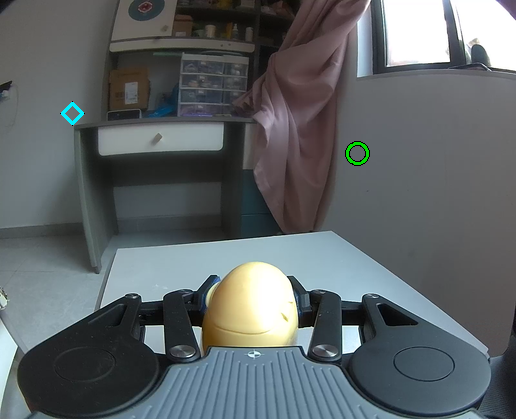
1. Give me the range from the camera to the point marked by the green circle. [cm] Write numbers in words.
Ninety-seven centimetres.
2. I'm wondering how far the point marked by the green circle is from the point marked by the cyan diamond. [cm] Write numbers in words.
One hundred seventy-seven centimetres.
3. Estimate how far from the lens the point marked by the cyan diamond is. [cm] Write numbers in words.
One hundred sixteen centimetres.
